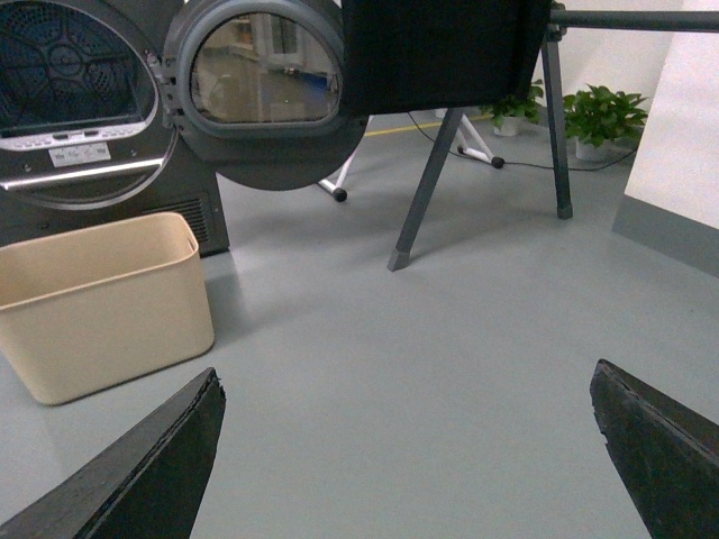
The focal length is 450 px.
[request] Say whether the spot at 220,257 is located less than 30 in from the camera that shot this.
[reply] no
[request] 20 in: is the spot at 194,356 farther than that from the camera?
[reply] yes
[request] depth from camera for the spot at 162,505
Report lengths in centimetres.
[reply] 7.5 cm
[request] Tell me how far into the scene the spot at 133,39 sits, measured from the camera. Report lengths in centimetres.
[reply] 90.2 cm
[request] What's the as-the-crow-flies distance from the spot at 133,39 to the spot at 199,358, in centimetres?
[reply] 66.7 cm
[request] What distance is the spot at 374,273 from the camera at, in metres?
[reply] 1.210 m
